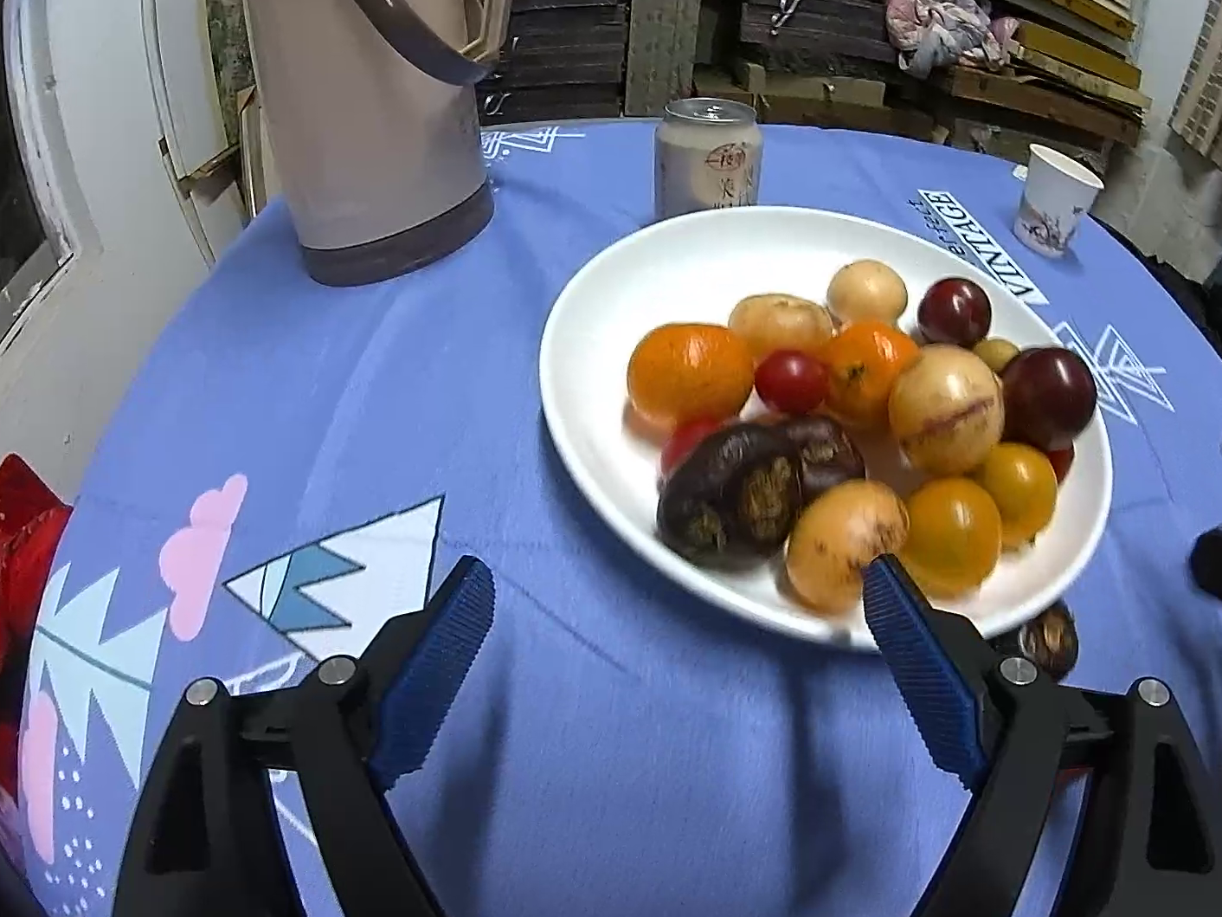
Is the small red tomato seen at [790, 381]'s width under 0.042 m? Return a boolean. True
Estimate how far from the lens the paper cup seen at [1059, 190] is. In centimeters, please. ~32.4 cm
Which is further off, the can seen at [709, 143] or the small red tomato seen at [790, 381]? The can
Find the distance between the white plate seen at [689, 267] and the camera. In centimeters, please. ~27.8 cm
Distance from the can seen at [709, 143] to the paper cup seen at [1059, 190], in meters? ~0.303 m
